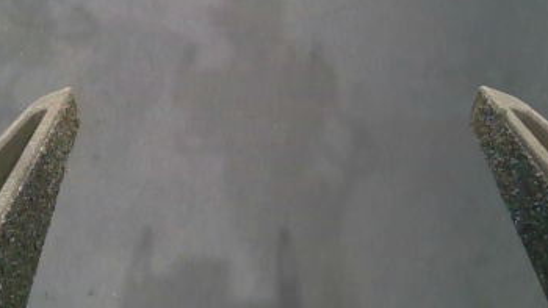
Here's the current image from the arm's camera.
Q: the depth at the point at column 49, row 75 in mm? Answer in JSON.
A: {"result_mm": 393}
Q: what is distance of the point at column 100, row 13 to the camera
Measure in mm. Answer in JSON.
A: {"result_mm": 408}
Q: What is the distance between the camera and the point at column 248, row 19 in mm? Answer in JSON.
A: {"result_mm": 429}
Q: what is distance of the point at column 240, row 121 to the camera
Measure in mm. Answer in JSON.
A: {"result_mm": 416}
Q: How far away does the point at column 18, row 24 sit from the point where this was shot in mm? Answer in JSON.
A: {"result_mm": 395}
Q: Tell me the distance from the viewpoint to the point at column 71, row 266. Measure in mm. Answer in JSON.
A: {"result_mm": 376}
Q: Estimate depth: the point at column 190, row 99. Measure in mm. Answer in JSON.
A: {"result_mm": 411}
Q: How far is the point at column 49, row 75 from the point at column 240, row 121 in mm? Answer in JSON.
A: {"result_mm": 159}
